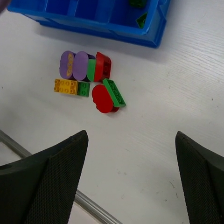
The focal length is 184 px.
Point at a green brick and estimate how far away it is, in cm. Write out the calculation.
Pixel: (114, 92)
Edge pixels: (107, 78), (121, 107)
Size in the image = √((121 − 107)² + (107 − 78)²) = 32 px
Actual size ≈ 6.7 cm
Distance = focal length × actual size / size in the image = 184 × 6.7 / 32 = 38.5 cm
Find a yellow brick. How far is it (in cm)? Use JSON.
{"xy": [65, 86], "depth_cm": 41.6}
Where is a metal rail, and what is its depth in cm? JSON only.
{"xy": [87, 203], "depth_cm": 43.7}
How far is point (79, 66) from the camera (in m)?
0.40
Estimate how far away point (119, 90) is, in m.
0.40
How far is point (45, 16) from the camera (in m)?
0.36
